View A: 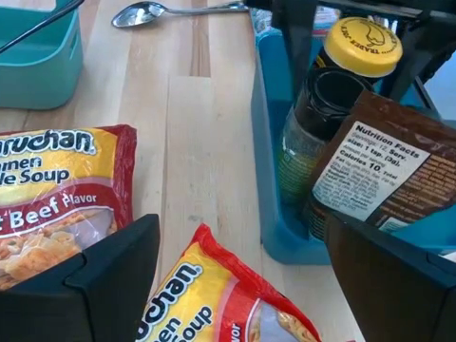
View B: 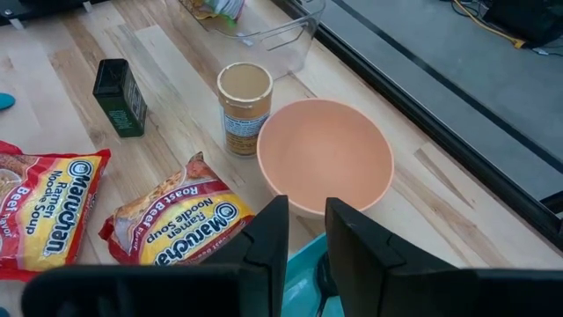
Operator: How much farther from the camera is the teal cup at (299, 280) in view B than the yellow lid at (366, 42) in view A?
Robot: 10.2 centimeters
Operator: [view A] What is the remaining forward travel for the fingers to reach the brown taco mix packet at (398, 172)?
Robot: roughly 6.1 centimeters
